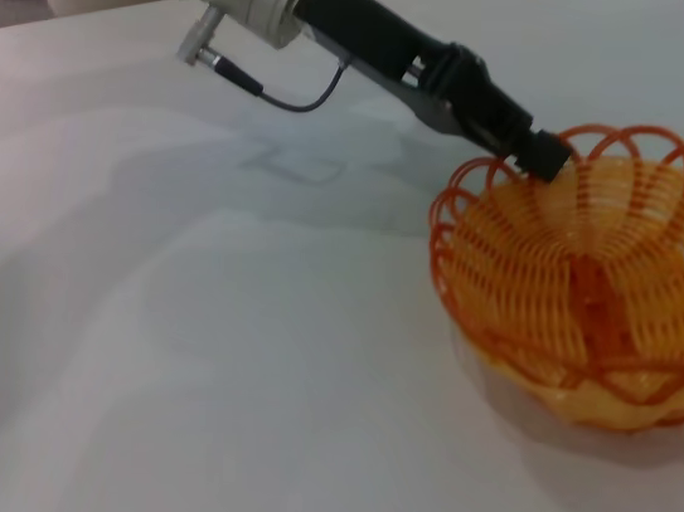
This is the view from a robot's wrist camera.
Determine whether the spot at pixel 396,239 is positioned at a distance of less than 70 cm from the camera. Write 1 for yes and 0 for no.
1
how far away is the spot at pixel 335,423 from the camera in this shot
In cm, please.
about 28 cm
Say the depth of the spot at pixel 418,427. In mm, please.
about 274 mm
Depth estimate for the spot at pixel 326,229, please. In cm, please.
about 38 cm
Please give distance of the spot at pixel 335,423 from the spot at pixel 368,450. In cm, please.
about 2 cm
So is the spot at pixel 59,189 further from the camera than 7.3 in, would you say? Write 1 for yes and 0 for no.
1
